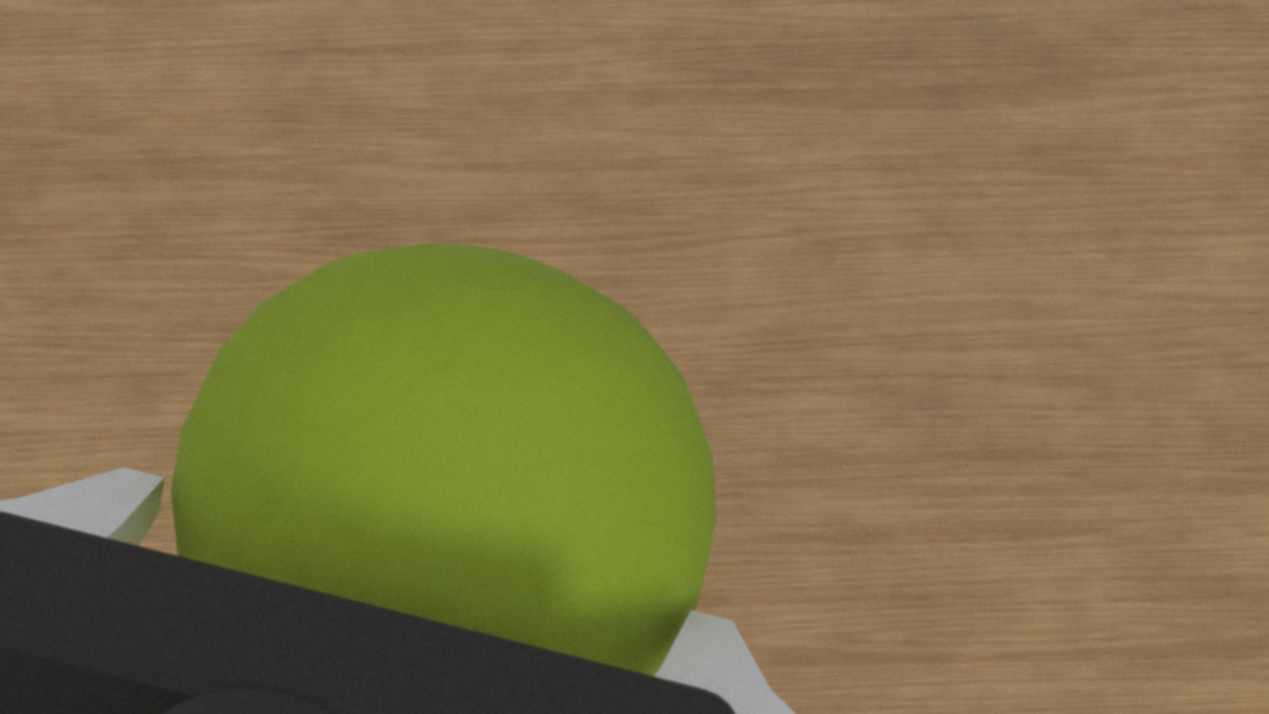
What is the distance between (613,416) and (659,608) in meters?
0.03

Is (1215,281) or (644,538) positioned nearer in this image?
(644,538)

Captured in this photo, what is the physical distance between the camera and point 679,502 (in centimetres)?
81.7

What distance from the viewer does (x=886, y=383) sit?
2765 mm

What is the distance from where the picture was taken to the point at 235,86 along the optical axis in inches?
117.28

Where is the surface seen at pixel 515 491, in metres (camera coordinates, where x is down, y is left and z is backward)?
(0.019, 0.017, -0.799)

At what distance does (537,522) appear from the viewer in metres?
0.80

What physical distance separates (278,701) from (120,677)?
0.076 feet

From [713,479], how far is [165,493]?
1.86 meters

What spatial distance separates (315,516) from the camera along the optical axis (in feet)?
2.63

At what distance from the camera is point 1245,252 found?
286.3 cm

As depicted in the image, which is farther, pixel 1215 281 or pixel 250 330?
pixel 1215 281

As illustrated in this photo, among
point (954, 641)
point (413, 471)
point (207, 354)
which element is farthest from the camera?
point (207, 354)

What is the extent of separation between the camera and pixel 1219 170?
292.5cm

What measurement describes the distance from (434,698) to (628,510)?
0.07 m

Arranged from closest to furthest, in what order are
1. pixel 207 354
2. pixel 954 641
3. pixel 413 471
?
pixel 413 471, pixel 954 641, pixel 207 354

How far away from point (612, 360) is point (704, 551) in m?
0.03

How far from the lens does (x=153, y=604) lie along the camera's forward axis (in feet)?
2.47

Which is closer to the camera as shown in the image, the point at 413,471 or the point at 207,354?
the point at 413,471

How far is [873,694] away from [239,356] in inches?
69.22

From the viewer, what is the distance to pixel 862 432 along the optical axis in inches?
107.52

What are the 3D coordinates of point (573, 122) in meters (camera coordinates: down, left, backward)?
(-0.122, 0.032, -2.955)

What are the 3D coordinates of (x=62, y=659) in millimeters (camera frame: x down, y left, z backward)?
(39, 74, -739)
